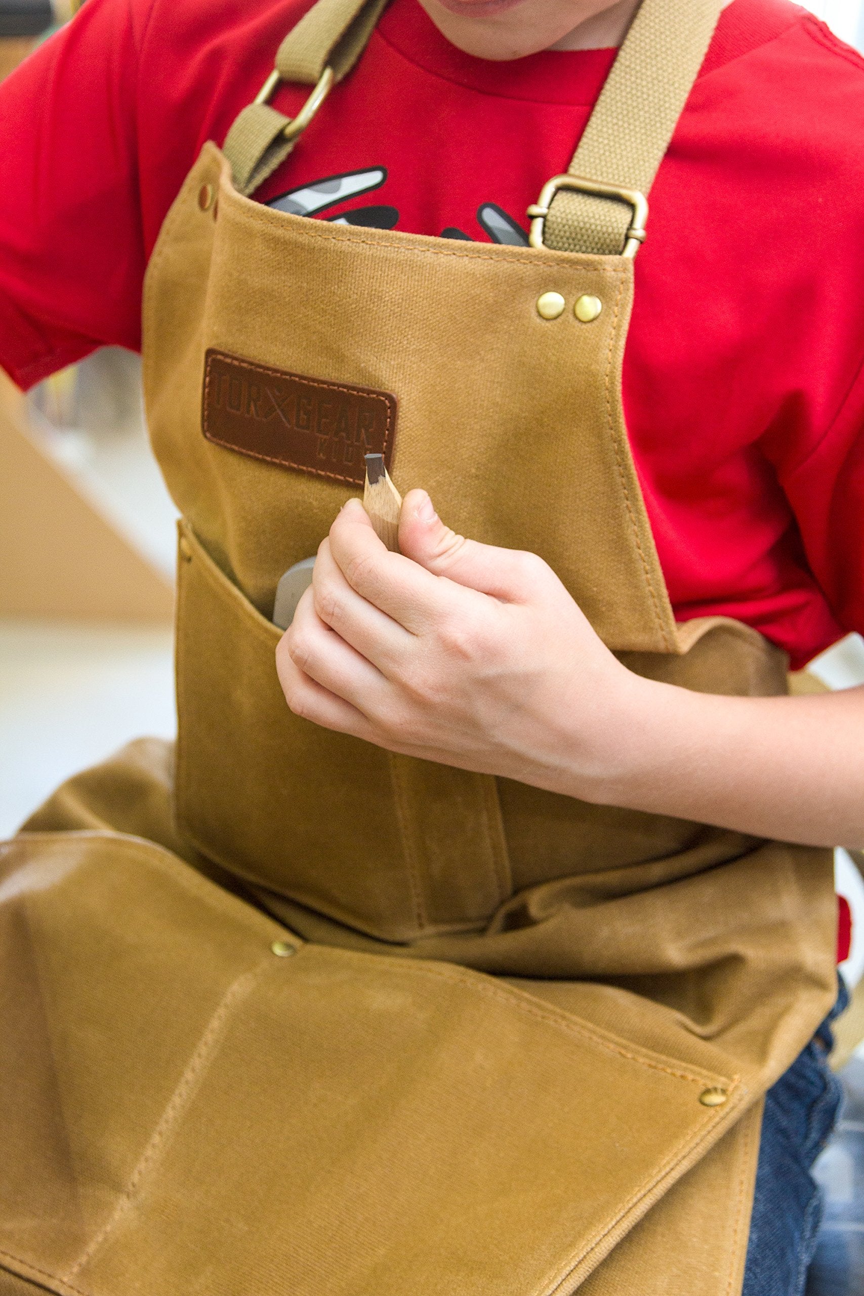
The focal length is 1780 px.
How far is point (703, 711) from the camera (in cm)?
74.6
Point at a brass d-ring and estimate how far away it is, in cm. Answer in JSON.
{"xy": [307, 105], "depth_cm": 75.0}
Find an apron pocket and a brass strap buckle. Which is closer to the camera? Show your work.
Apron pocket: pixel (316, 785), depth ~ 80.9 cm
Brass strap buckle: pixel (596, 192), depth ~ 70.7 cm
Depths: 70.7 < 80.9
Closer: brass strap buckle
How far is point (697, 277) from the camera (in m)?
0.714
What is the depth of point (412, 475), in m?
0.733
